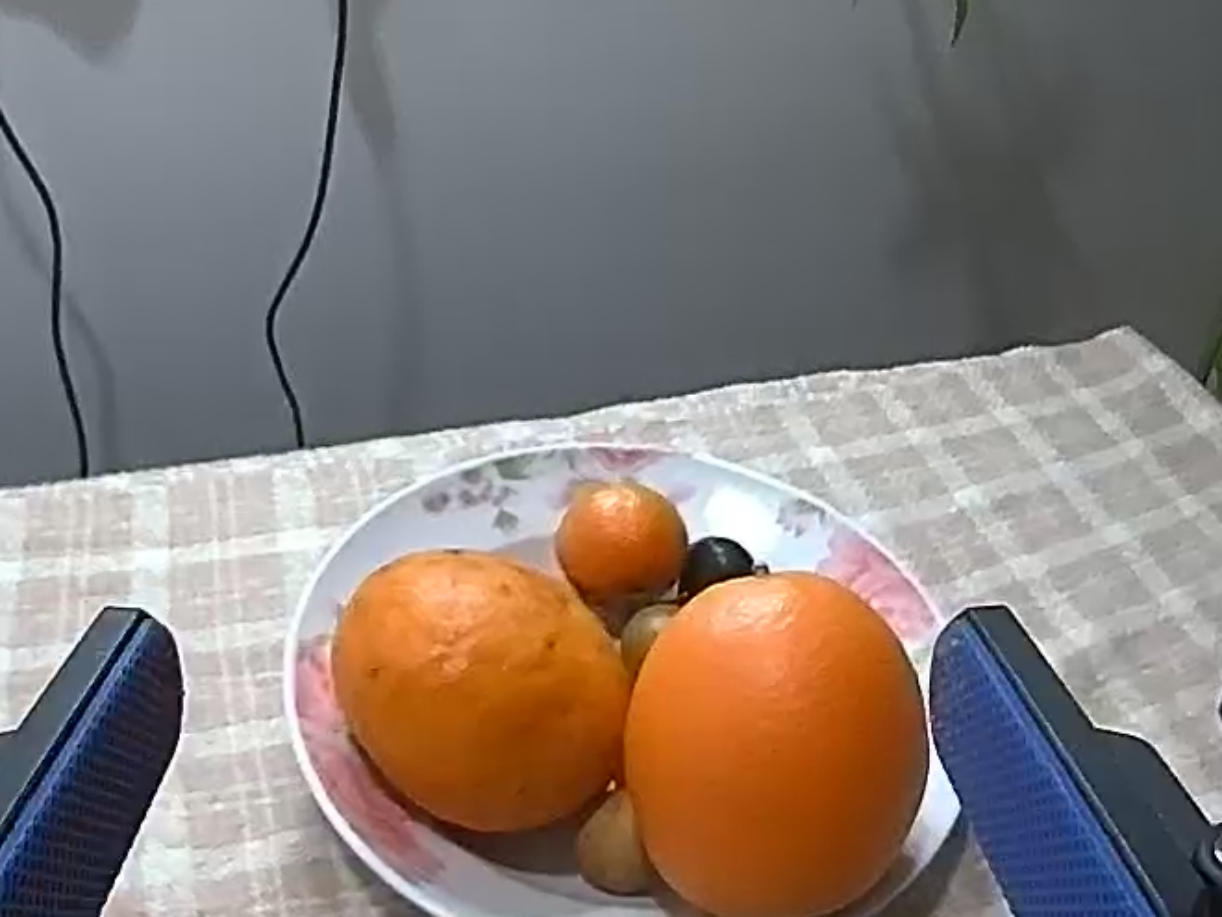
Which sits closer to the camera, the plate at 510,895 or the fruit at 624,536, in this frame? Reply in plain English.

Comparing the plate at 510,895 and the fruit at 624,536, the smaller distance from the camera belongs to the plate.

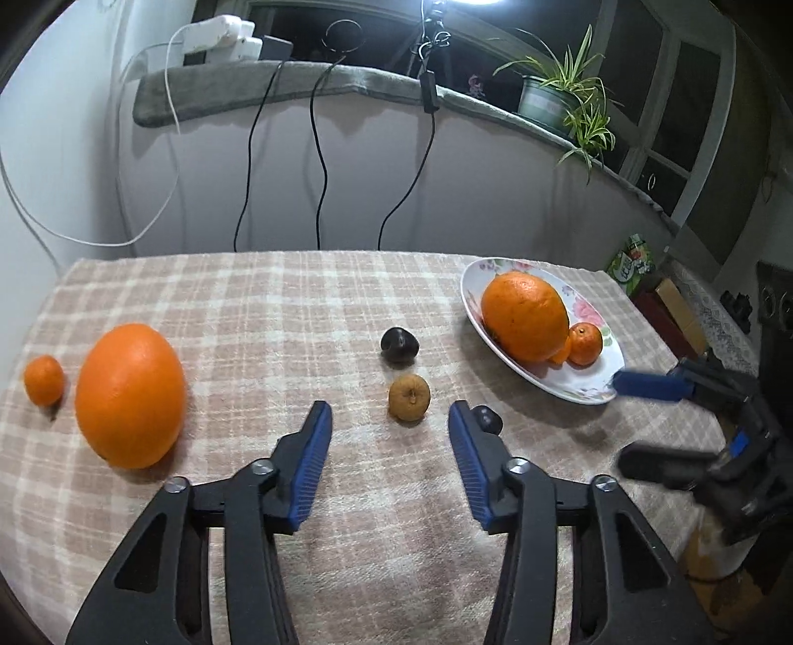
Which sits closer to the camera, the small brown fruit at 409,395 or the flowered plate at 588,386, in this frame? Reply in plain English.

Comparing the small brown fruit at 409,395 and the flowered plate at 588,386, the smaller distance from the camera belongs to the small brown fruit.

